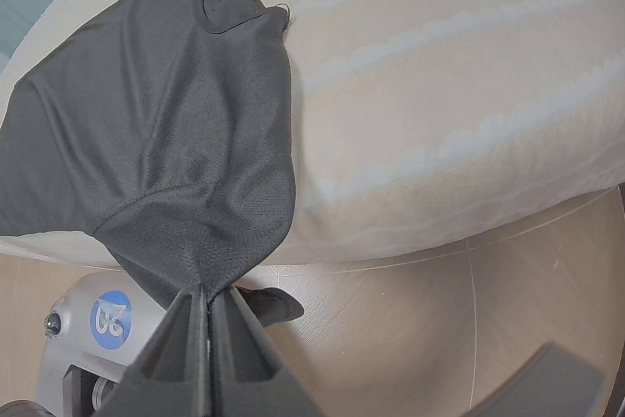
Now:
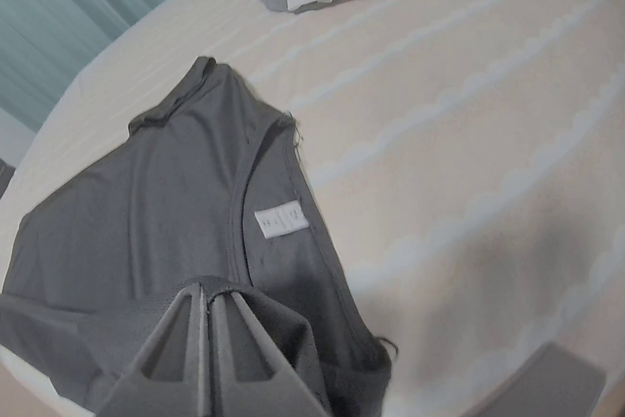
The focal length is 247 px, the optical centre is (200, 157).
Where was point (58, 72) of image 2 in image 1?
out of view
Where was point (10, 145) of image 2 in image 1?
out of view
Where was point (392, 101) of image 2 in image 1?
out of view
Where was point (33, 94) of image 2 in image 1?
[10, 19]
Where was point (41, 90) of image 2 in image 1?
[19, 15]
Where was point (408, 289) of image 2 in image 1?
[305, 24]
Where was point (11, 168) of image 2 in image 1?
out of view
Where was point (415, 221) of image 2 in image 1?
out of view
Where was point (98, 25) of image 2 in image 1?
out of view
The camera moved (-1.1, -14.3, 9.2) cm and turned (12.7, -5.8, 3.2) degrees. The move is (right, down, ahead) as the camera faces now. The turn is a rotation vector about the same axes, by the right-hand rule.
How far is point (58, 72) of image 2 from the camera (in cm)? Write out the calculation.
In image 1: out of view, so can't triangulate
Depth ~ 187.0 cm
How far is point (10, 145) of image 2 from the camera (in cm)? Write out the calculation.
In image 1: out of view, so can't triangulate
Depth ~ 217.5 cm
